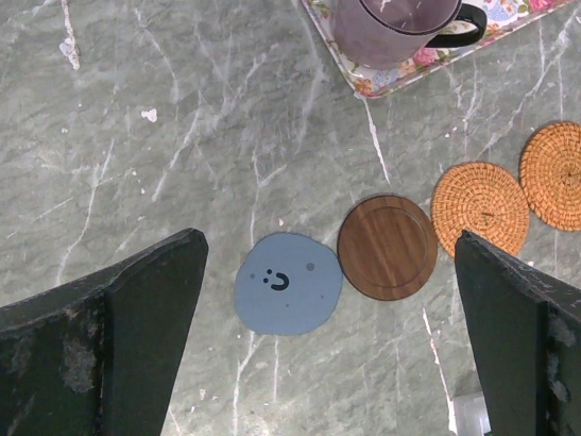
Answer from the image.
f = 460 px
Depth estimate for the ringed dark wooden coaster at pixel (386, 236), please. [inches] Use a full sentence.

The ringed dark wooden coaster at pixel (386, 236) is at a depth of 15.6 inches.

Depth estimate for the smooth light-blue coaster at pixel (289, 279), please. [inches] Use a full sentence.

The smooth light-blue coaster at pixel (289, 279) is at a depth of 14.8 inches.

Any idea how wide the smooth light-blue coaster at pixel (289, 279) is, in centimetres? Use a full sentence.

The width across the smooth light-blue coaster at pixel (289, 279) works out to 8.7 centimetres.

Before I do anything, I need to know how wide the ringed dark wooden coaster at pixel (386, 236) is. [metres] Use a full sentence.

The real-world width of the ringed dark wooden coaster at pixel (386, 236) is close to 0.089 metres.

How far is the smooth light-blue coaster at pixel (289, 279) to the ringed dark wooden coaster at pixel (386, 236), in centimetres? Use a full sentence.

Taking depth into account, the smooth light-blue coaster at pixel (289, 279) and the ringed dark wooden coaster at pixel (386, 236) are 8.9 centimetres apart.

